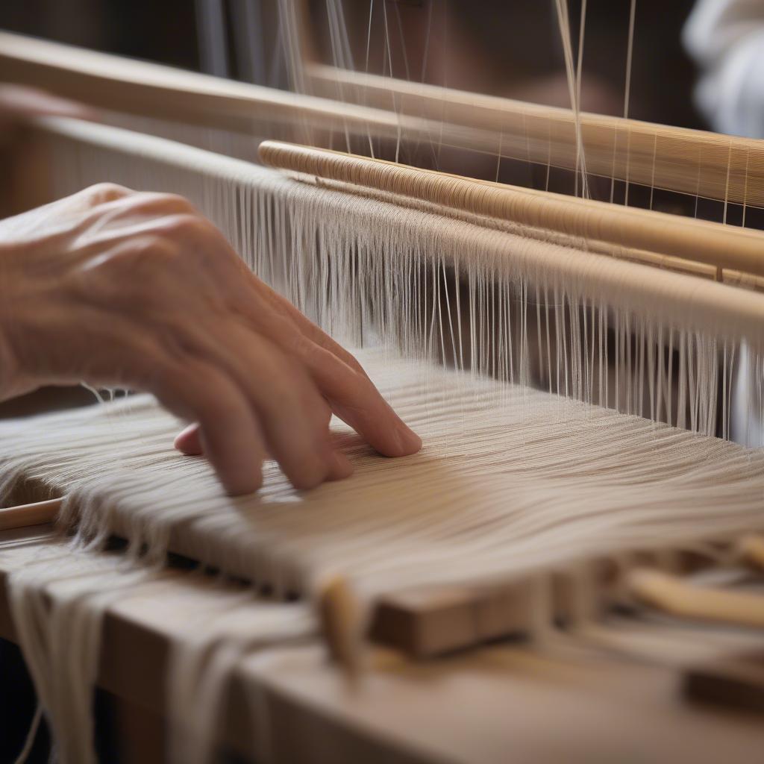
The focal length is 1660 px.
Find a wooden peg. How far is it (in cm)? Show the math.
Position in the image: (341, 625)
Edges: (331, 577), (352, 681)
Size in pixels = √((352 - 331)² + (681 - 577)²) = 106 px
Physical size ≈ 4.8 cm
Depth = focal length · physical size / size in pixels = 1660 · 4.8 / 106 = 75.2 cm
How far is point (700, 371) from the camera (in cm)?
91.8
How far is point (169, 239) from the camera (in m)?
0.888
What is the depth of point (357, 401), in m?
0.964
